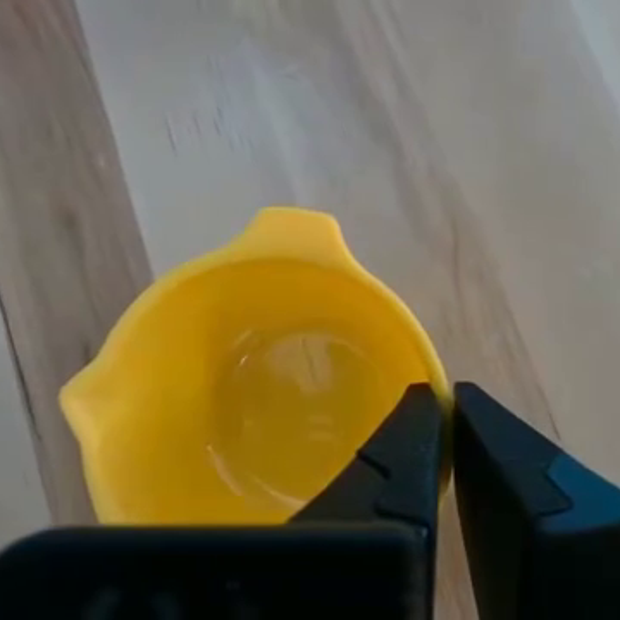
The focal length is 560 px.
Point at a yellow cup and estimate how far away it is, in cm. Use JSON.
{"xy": [266, 353], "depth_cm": 13.9}
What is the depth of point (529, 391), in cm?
14.4
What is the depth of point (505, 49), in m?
0.16
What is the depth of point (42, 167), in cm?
15.9
